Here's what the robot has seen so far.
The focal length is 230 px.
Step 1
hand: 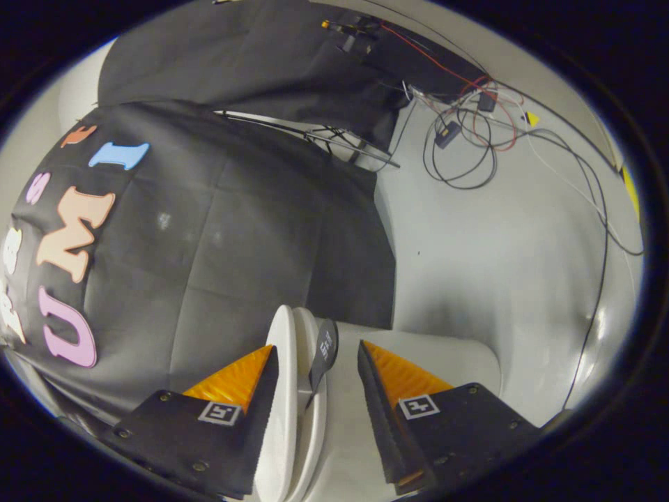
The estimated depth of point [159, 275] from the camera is 51 cm.
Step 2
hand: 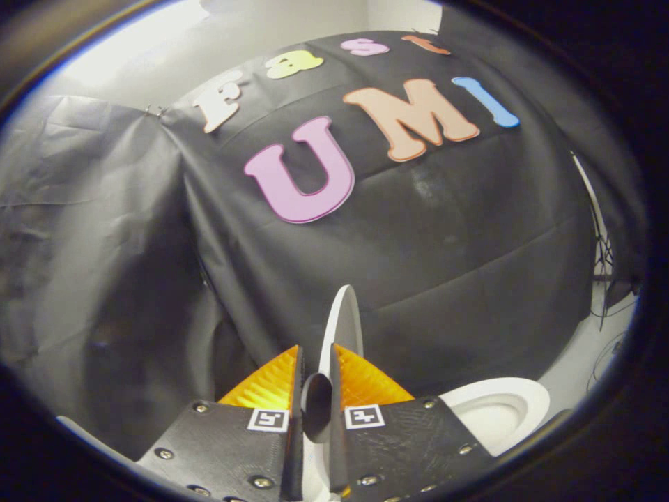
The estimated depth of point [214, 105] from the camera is 64 cm.
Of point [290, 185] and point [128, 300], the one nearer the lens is point [128, 300].
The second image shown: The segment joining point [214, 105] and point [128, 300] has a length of 86 cm.
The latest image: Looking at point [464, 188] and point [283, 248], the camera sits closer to point [464, 188].
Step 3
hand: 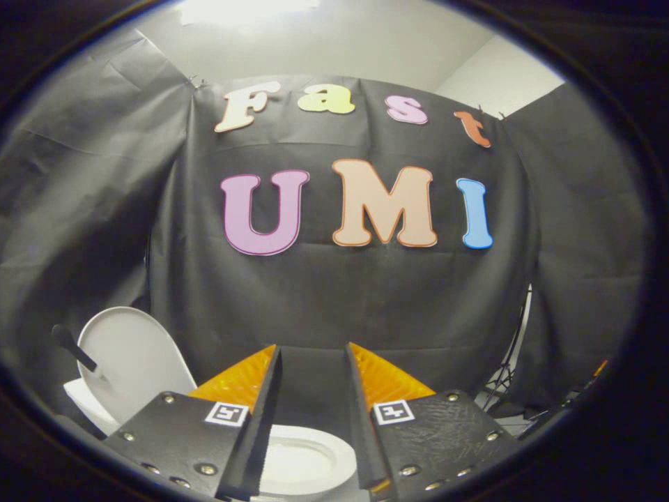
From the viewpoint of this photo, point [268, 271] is 69 cm away.
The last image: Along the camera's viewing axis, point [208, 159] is 73 cm out.
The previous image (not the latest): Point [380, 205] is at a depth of 60 cm.
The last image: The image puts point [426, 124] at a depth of 78 cm.
